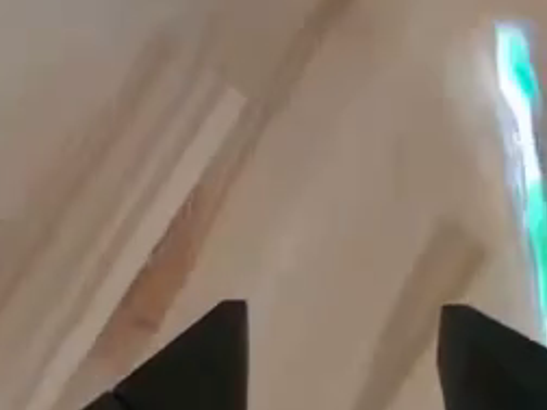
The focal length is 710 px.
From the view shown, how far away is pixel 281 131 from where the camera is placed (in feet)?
0.808

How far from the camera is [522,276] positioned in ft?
0.998

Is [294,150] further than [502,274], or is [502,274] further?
[502,274]

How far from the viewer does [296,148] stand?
0.249 m

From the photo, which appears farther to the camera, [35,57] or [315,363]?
[315,363]

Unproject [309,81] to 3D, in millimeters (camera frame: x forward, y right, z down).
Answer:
(252, 13, -44)

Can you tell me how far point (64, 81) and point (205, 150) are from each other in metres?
0.050

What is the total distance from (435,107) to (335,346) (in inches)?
4.02

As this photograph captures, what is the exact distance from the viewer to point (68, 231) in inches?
8.26

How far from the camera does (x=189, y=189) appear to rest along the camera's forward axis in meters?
0.229

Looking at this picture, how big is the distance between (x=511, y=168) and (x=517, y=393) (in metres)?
0.242

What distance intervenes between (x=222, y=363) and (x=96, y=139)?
14.6 cm

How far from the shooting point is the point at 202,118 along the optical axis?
0.760 feet

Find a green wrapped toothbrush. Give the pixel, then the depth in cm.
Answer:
(530,189), 30.7 cm

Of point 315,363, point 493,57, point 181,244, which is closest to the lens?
point 181,244

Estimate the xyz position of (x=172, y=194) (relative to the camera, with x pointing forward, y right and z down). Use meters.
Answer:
(0.226, -0.032, -0.003)

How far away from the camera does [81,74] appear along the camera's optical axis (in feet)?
0.695

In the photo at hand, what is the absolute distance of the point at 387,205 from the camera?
0.269 m
